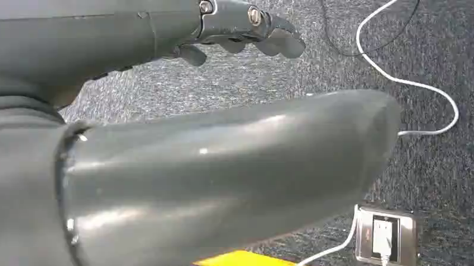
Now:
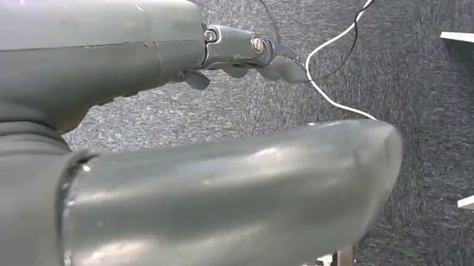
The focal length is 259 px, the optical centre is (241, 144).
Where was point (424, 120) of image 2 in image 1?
out of view
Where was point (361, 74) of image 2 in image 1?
[425, 41]
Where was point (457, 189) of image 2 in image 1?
out of view
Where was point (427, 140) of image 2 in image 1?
out of view
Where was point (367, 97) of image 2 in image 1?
[433, 67]
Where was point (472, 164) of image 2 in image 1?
out of view
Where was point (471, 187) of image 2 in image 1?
out of view
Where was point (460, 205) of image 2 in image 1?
out of view
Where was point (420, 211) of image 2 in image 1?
out of view
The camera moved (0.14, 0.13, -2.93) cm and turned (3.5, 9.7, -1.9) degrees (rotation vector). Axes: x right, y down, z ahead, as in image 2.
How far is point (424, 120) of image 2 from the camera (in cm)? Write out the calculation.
Same point in image 1: out of view, so can't triangulate
Estimated depth ≈ 68.1 cm
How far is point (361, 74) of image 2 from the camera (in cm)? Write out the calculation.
Same point in image 1: (425, 41)
Lens distortion: small
Corrected for the turn = (425, 41) rotated by (-3.5, -9.7, 1.9) degrees = (365, 72)
Shift in x = 365 − 361 = 4 px, too small to triangulate
Estimated depth ≈ 74.8 cm
